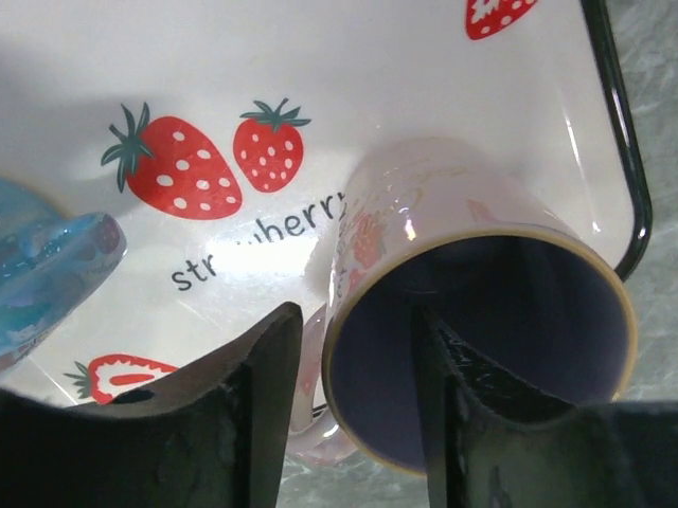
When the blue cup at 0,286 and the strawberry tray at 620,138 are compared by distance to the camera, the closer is the blue cup.
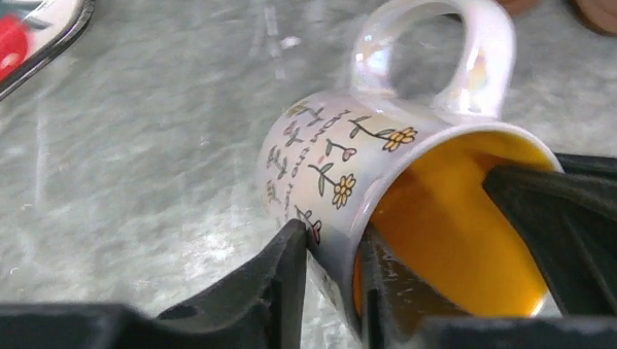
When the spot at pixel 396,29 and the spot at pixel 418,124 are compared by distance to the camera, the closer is the spot at pixel 418,124.
